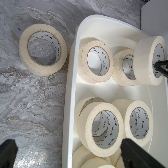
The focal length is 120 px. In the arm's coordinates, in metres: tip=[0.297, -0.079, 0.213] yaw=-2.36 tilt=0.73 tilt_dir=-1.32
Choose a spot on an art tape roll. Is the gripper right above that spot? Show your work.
Art tape roll: pixel (144, 61)
Going straight down, the gripper lands at: (34, 116)
Error right in the image ≈ 0.255 m
Error up in the image ≈ 0.126 m
Image right, in the arm's axes = (cos(yaw), sin(yaw)) = (cos(-2.36), sin(-2.36)) = (-0.710, -0.704)
Image up, in the arm's axes = (-sin(yaw), cos(yaw)) = (0.704, -0.710)
Move = error right × image right + error up × image up = 0.255 × (-0.710, -0.704) + 0.126 × (0.704, -0.710) = (-0.092, -0.269) m
Goal = tip + move = (0.297, -0.079) + (-0.092, -0.269) = (0.205, -0.348) m
Distance to move = √((-0.092)² + (-0.269)²) = 0.284 m
Lined up (within 0.02 m)? 0.284 ≥ 0.02, so no
